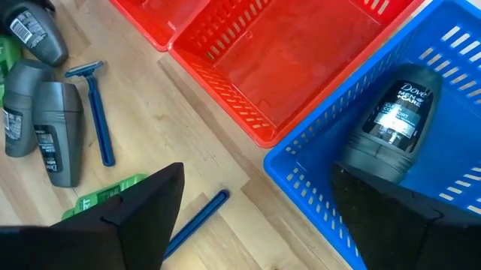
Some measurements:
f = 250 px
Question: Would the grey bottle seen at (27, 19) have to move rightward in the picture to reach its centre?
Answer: Yes

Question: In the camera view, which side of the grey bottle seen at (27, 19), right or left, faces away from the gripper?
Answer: Left

